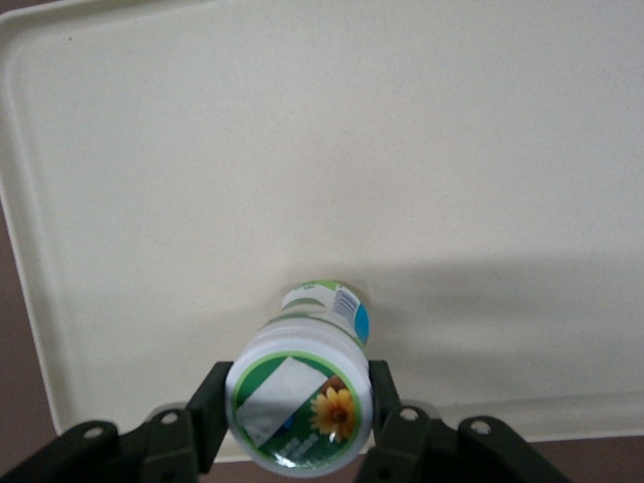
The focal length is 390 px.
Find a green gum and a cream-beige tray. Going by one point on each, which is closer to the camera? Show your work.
Green gum: pixel (302, 393), depth ≈ 13.3 cm
Cream-beige tray: pixel (302, 151), depth ≈ 21.7 cm
Comparison: 13.3 < 21.7
Closer: green gum
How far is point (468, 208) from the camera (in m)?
0.211
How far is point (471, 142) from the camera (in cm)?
20.7
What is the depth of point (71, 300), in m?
0.242
